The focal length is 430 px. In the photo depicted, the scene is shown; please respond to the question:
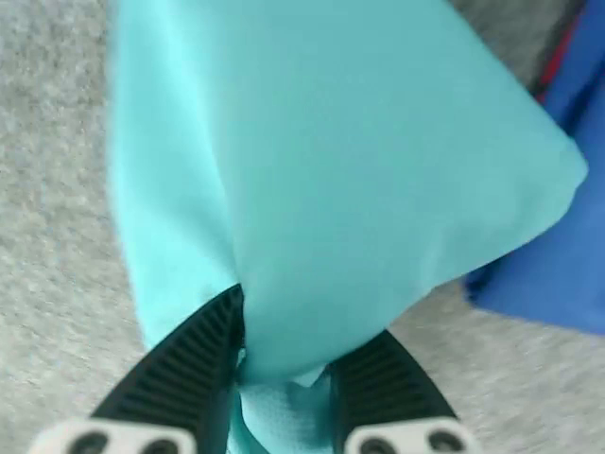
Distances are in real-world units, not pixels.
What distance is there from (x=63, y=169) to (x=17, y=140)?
0.066 ft

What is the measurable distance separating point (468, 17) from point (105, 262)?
0.182 m

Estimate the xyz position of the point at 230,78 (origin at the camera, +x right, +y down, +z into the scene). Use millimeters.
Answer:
(-27, -48, 139)

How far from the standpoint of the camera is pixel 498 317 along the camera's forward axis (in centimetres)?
21.0

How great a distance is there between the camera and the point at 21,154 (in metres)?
0.176

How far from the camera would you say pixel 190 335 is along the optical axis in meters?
0.103

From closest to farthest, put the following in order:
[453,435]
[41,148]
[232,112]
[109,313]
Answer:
[453,435], [232,112], [41,148], [109,313]

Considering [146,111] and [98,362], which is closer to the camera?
[146,111]

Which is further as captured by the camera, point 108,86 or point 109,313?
point 109,313

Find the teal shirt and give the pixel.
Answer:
(330, 169)

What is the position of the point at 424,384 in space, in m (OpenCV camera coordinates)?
(0.024, 0.033, 0.090)

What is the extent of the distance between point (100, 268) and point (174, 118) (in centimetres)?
9.3

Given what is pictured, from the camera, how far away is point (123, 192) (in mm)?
172

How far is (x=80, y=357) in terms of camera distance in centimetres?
23.3

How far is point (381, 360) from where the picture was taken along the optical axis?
0.319ft

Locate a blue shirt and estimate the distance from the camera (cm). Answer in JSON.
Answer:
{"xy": [558, 266], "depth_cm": 15.7}

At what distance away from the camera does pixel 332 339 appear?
11.2 cm

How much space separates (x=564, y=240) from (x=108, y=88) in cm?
17.4

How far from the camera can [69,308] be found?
0.216 meters
